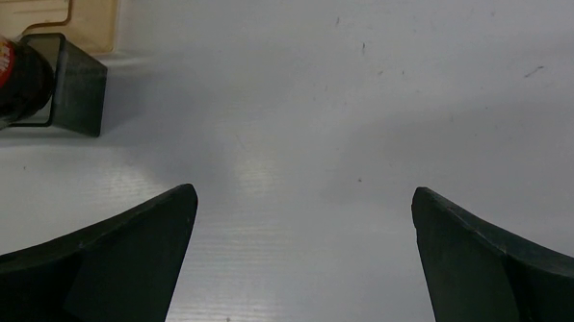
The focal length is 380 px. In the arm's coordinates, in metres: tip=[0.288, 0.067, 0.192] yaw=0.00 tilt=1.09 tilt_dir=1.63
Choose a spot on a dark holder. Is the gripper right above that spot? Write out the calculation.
Dark holder: at (73, 109)
Spot straight below the gripper: (338, 213)
Offset right in the image ≈ -0.222 m
Offset up in the image ≈ 0.086 m
Image right, in the arm's axes = (cos(yaw), sin(yaw)) = (cos(0.00), sin(0.00)) = (1.000, 0.000)
Image up, in the arm's axes = (-sin(yaw), cos(yaw)) = (0.000, 1.000)
Move = offset right * image right + offset up * image up = -0.222 * (1.000, 0.000) + 0.086 * (0.000, 1.000) = (-0.222, 0.086) m
Target = tip + move = (0.288, 0.067) + (-0.222, 0.086) = (0.066, 0.153) m
Length of the move = sqrt((-0.222)^2 + 0.086^2) = 0.238 m
Lined up (within 0.02 m)? 0.238 >= 0.02, so no
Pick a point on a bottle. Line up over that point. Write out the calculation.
Bottle: at (26, 75)
Spot straight below the gripper: (338, 213)
Offset right in the image ≈ -0.224 m
Offset up in the image ≈ 0.097 m
Image right, in the arm's axes = (cos(yaw), sin(yaw)) = (cos(0.00), sin(0.00)) = (1.000, 0.000)
Image up, in the arm's axes = (-sin(yaw), cos(yaw)) = (0.000, 1.000)
Move = offset right * image right + offset up * image up = -0.224 * (1.000, 0.000) + 0.097 * (0.000, 1.000) = (-0.224, 0.097) m
Target = tip + move = (0.288, 0.067) + (-0.224, 0.097) = (0.064, 0.164) m
Length of the move = sqrt((-0.224)^2 + 0.097^2) = 0.244 m
Lined up to begin with (within 0.02 m)? 0.244 >= 0.02, so no
